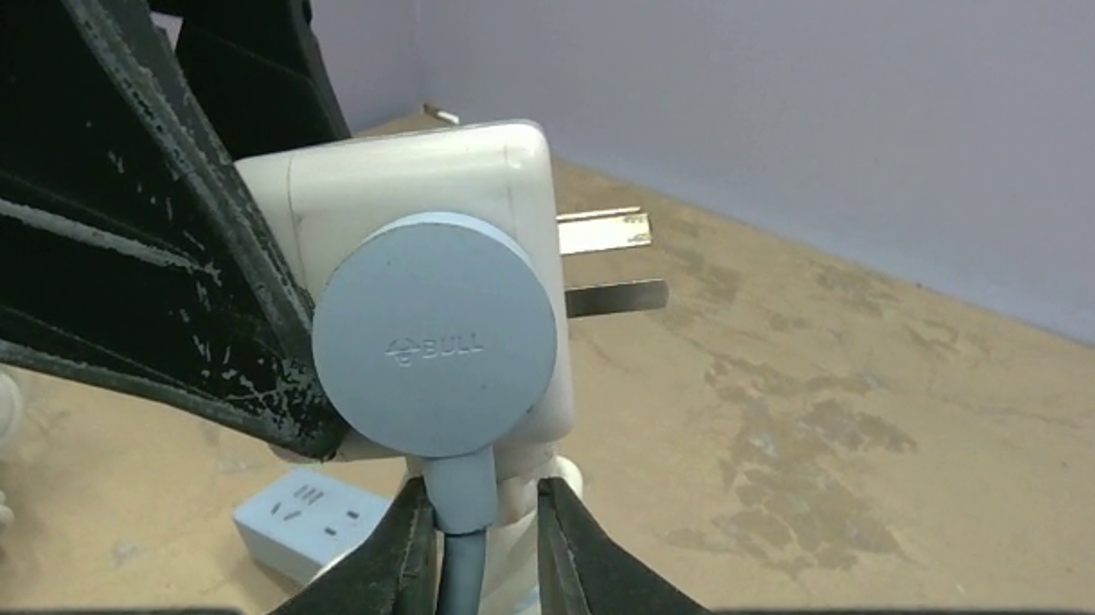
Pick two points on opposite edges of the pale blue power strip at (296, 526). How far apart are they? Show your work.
Physical size ~ 5.5 cm
Endpoints: (254, 558), (350, 486)
Size in the image = sqrt((350 - 254)**2 + (558 - 486)**2) = 120 px
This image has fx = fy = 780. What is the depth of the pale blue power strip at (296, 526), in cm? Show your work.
Distance from the camera = focal length * physical size / size in the image = 780 * 5.5 / 120 = 35.8 cm
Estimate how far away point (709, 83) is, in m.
0.67
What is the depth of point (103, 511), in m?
0.40
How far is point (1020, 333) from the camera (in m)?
0.54
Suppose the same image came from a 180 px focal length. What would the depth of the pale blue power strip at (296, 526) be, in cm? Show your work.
Distance from the camera = focal length * physical size / size in the image = 180 * 5.5 / 120 = 8.2 cm
